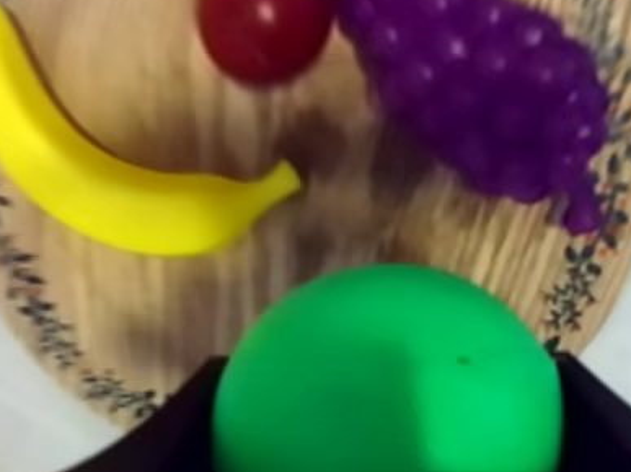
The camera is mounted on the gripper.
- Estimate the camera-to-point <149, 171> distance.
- 25.3 cm
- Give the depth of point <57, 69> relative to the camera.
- 26.0 cm
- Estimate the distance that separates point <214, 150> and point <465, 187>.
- 11.0 cm
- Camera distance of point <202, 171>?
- 27.4 cm
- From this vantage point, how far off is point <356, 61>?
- 25.8 cm
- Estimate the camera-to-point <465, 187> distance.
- 26.9 cm
